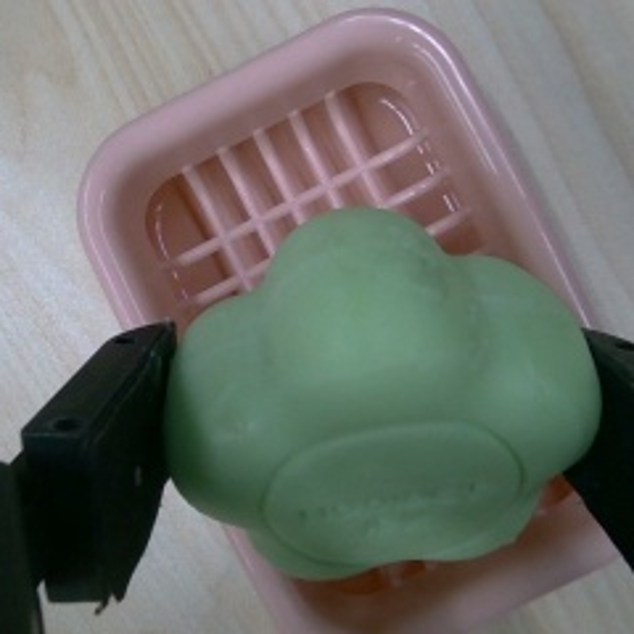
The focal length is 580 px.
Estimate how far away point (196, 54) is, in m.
0.147
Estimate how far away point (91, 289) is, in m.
0.149
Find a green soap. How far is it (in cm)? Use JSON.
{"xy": [384, 402], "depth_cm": 6.6}
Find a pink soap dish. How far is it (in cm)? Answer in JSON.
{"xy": [344, 125], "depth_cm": 12.5}
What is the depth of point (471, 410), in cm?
6.8
